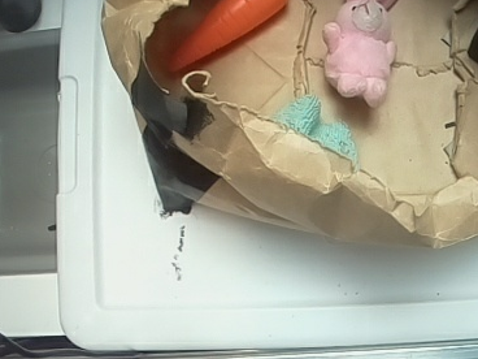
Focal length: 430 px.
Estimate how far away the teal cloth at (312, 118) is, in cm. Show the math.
Physical span: about 4.9 cm
Edges: (288, 104), (355, 144)
Apparent span = sqrt((355 - 288)^2 + (144 - 104)^2) = 78 px
Distance = focal length * physical span / apparent span = 430 * 4.9 / 78 = 27.0 cm
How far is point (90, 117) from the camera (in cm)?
28.6
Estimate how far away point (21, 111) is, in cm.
32.3
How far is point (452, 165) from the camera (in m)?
0.284
